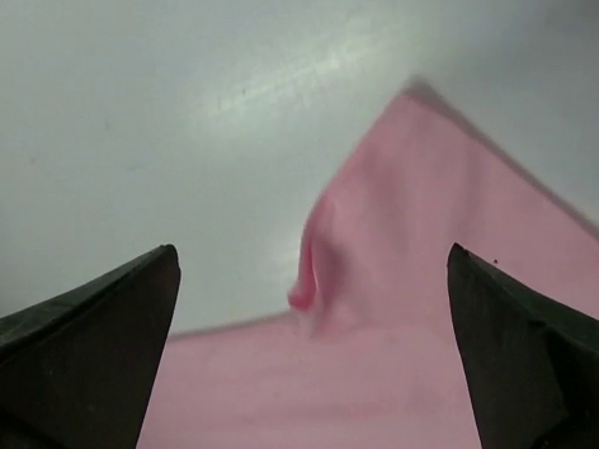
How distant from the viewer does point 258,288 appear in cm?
33.3

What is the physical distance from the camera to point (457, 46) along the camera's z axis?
221 millimetres

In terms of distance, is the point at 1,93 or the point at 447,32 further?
the point at 1,93

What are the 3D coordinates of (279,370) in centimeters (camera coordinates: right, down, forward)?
(-1.3, 10.3, 35.8)

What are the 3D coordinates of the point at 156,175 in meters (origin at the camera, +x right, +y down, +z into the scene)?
(-0.091, -0.031, 0.322)

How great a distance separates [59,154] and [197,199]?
0.355 ft

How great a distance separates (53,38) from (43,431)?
0.28 m

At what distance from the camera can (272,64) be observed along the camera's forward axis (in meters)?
0.26

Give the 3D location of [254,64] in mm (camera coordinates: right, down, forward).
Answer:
(-24, -85, 262)

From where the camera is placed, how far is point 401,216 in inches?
10.63

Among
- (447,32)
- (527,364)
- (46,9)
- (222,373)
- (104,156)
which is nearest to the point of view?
(527,364)

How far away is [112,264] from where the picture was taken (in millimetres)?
376

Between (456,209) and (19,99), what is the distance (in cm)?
29.0

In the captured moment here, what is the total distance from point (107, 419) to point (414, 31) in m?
0.20

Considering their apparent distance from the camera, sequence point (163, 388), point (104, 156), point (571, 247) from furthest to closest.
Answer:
point (163, 388) → point (104, 156) → point (571, 247)

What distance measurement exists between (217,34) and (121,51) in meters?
0.07

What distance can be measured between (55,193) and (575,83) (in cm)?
33.7

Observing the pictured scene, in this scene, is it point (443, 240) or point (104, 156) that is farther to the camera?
point (104, 156)

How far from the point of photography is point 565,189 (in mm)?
231

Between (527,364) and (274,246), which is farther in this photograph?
(274,246)

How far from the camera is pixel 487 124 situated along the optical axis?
0.760ft

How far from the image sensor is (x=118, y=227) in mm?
356

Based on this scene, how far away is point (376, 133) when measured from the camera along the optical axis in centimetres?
25.5
